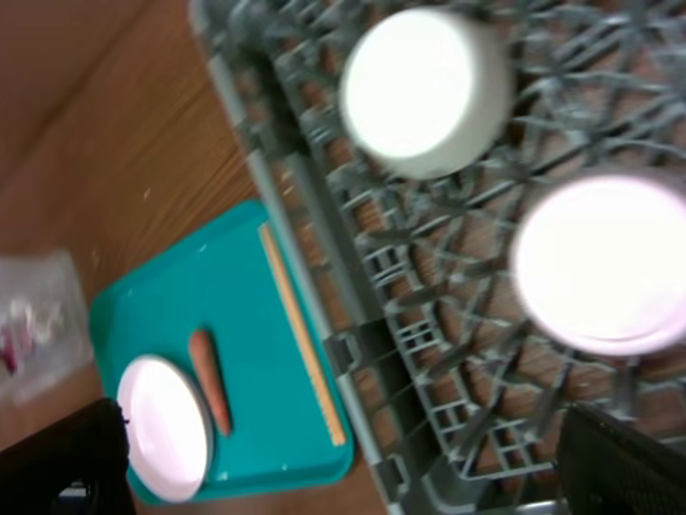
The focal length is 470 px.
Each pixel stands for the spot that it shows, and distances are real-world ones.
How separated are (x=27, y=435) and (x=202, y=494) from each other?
522 millimetres

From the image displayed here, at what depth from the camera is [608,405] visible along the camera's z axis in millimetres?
325

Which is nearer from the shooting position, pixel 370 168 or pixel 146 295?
pixel 370 168

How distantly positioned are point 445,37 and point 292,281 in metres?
0.281

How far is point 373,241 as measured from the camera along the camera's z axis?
1.349 ft

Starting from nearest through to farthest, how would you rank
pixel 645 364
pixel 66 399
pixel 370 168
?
pixel 645 364
pixel 370 168
pixel 66 399

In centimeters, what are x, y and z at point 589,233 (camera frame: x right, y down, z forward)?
(13.2, -1.3, 24.8)

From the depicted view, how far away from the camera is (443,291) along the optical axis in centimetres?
38.9

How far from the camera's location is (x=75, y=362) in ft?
2.477

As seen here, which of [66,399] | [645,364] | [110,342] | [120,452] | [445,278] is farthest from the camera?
[66,399]

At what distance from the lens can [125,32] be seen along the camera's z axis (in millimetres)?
628

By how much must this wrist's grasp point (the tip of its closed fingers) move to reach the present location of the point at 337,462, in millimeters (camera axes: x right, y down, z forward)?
(-4, 171, 370)

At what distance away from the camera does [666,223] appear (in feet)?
0.756

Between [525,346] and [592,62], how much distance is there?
210 millimetres

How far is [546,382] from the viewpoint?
0.349 metres

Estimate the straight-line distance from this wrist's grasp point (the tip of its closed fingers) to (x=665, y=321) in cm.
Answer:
21.5

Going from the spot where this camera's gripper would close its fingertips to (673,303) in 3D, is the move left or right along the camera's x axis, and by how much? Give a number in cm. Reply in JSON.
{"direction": "right", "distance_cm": 16.6}

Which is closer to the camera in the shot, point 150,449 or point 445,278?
point 445,278

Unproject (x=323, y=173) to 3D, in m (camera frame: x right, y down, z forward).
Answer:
(-0.018, -0.078, 0.431)

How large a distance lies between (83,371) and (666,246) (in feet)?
2.621

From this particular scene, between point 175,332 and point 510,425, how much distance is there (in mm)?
426

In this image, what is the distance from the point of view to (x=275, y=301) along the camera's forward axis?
505 millimetres

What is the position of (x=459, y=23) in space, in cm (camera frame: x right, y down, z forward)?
(7.3, -14.6, 28.7)

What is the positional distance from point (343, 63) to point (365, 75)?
0.127 meters

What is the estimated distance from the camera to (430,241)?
1.281 feet

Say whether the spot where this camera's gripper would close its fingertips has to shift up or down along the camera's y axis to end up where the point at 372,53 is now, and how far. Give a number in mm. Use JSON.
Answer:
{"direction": "up", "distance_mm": 173}

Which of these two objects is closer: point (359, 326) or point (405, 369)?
point (359, 326)
